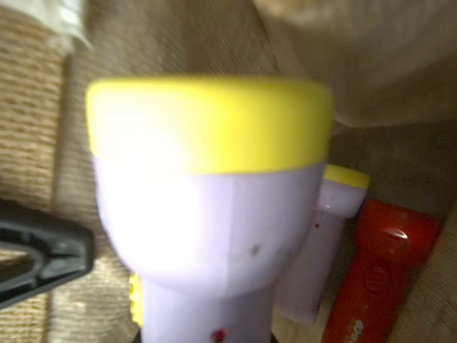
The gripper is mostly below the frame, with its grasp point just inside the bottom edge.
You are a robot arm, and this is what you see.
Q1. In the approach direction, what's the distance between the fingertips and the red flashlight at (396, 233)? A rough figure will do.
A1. 0.07 metres.

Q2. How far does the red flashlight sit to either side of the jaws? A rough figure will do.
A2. About 0.13 metres right, I think.

